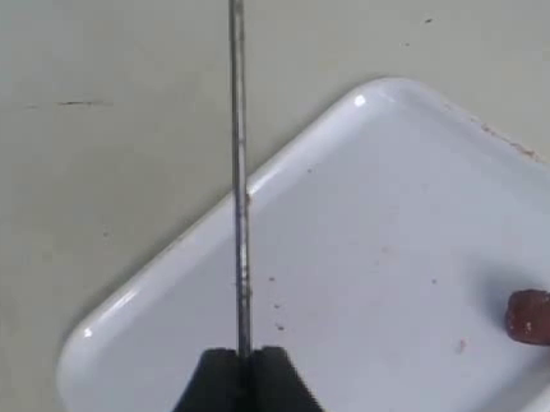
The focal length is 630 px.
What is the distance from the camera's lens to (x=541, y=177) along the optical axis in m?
0.297

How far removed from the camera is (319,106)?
1.277 feet

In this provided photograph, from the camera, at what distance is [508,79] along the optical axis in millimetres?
342

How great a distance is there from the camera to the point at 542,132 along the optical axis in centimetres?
31.6

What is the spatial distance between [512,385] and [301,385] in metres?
0.184

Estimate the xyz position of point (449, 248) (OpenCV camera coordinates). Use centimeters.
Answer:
(8.1, 2.0, 30.0)

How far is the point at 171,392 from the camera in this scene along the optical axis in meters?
0.318

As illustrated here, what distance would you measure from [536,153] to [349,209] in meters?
0.092

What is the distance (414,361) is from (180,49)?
0.313 meters

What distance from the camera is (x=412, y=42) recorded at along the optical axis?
0.386 m

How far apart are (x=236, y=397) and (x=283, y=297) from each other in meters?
0.225

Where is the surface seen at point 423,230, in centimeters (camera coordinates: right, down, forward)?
(7.1, 1.2, 31.1)

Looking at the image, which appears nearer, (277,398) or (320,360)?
(277,398)

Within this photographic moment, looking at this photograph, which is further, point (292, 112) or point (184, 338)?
point (292, 112)

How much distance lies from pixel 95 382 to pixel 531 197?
0.243 m

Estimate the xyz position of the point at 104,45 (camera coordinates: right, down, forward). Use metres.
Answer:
(-0.148, -0.139, 0.542)

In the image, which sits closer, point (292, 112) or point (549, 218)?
point (549, 218)

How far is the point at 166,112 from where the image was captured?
452 millimetres

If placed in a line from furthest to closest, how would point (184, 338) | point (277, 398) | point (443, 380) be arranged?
point (184, 338) > point (443, 380) > point (277, 398)

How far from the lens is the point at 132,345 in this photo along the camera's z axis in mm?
346

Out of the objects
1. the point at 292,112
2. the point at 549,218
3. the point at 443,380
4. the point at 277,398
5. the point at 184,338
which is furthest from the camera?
the point at 292,112

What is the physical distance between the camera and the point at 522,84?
0.336 meters

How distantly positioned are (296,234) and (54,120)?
0.271 m
